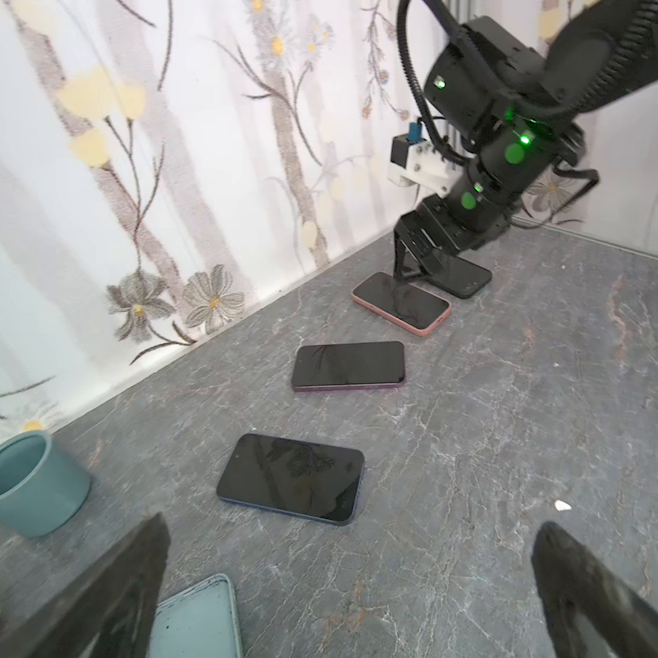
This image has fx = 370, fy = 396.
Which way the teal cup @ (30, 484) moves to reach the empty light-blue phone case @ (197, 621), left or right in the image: right.
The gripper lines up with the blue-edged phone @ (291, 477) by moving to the left.
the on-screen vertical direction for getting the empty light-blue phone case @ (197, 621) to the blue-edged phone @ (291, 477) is up
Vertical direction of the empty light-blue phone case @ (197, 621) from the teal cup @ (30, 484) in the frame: down
